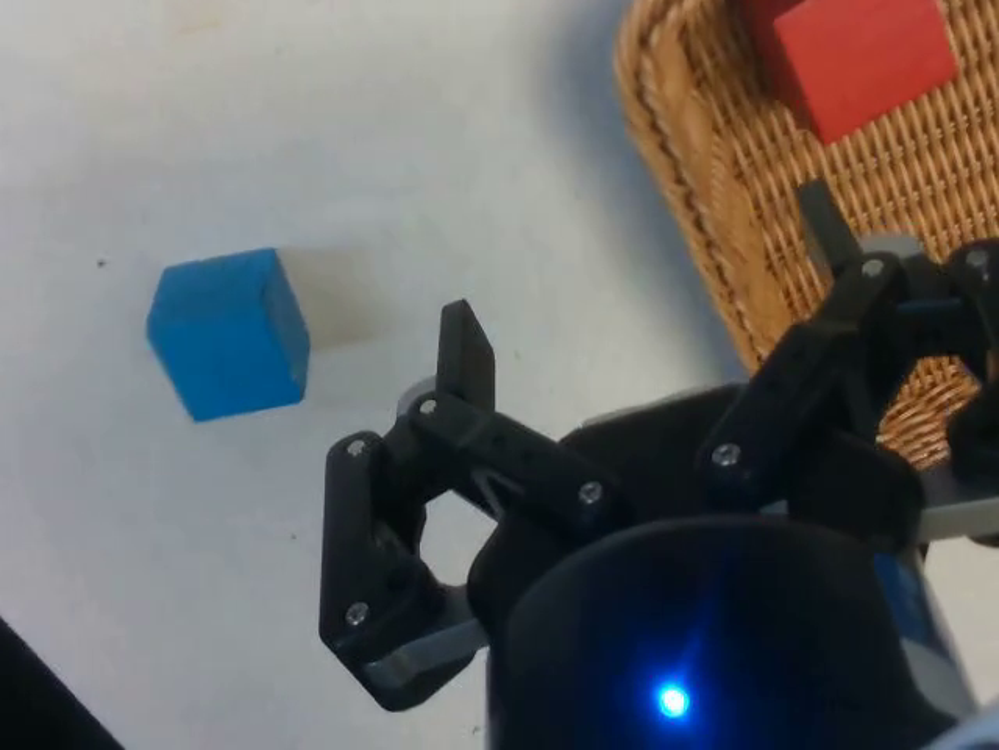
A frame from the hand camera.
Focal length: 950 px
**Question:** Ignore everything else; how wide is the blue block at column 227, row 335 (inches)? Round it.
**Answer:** 3 inches

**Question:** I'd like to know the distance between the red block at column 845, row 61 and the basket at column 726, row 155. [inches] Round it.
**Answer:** 3 inches

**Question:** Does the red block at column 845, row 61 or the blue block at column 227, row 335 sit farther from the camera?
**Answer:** The blue block

